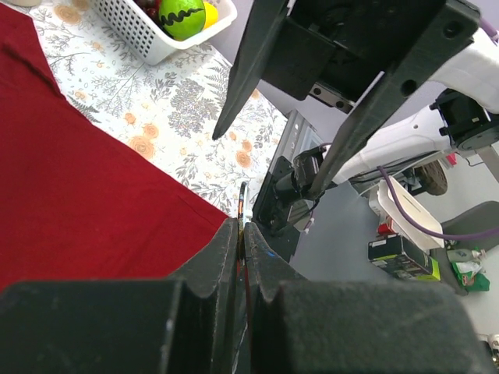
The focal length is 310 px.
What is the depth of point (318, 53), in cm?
20.2
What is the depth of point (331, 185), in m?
0.61
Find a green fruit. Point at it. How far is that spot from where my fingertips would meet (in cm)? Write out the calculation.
Where the fingertips would meet: pixel (240, 226), depth ≈ 14.9 cm
Green fruit: pixel (182, 17), depth ≈ 51.5 cm
Forward = object depth - fingertip depth = 51.5 - 14.9 = 36.6 cm
Right of the fingertips ≈ -10.1 cm
Down from the fingertips ≈ -31.1 cm
Total distance = √(forward² + right² + down²) = √(36.6² + (-10.1)² + (-31.1)²) = 49.1 cm
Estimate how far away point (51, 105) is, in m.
0.43
